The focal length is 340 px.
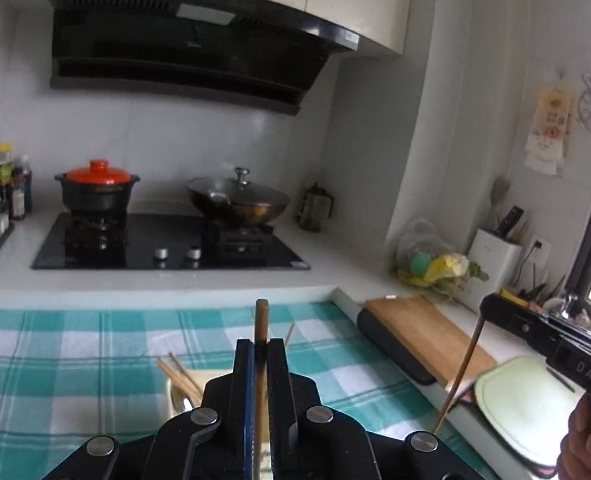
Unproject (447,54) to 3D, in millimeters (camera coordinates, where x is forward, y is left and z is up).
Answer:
(911, -517, 617)

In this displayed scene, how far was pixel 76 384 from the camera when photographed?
1.416 feet

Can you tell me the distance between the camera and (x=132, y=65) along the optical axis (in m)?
0.85

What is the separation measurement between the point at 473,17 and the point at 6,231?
1.67 metres

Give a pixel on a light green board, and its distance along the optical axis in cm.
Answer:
[526, 404], 53.3 cm

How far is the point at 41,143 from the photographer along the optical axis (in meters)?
0.87

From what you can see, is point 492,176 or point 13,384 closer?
point 13,384

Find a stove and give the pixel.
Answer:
(167, 246)

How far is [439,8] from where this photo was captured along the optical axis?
2.742ft

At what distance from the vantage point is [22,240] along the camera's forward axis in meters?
0.70

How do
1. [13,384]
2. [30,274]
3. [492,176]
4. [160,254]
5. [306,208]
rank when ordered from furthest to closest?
[306,208]
[492,176]
[160,254]
[30,274]
[13,384]

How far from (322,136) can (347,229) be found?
0.43 meters

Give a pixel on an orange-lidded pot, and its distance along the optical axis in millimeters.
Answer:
(97, 187), 738 millimeters

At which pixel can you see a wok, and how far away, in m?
(241, 200), 0.893 m

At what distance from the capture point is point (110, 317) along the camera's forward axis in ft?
2.01

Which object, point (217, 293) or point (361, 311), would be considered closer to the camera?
point (217, 293)

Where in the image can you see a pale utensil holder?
(205,375)

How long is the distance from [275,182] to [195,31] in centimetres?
68.2

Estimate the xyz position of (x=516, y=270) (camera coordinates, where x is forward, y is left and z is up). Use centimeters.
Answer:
(93.8, -73.7, -8.4)

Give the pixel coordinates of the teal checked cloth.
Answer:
[53, 366]

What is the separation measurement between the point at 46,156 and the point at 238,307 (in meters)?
0.85

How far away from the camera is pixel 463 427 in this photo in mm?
508

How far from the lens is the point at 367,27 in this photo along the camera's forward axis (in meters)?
0.88
